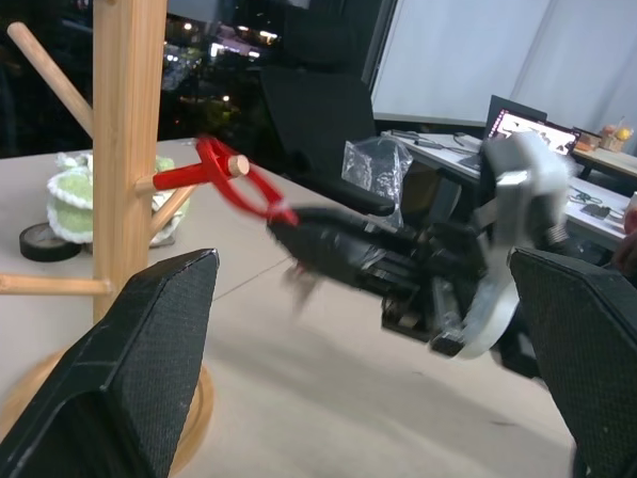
Please tell me the depth of point (439, 146) as seen from the camera.
1.319m

I'm trying to figure out how much farther back point (455, 474) is than point (599, 301). Any idea?
0.225m

Checking: how far is point (494, 421) from my camera right now?
0.350m

Could you estimate how far point (177, 338) is from the camera?
0.079m

Which object, point (115, 19) or point (112, 348), has more distance to the camera?
point (115, 19)

Please determine how far apart point (439, 146) and point (112, 348) are.
1.357m

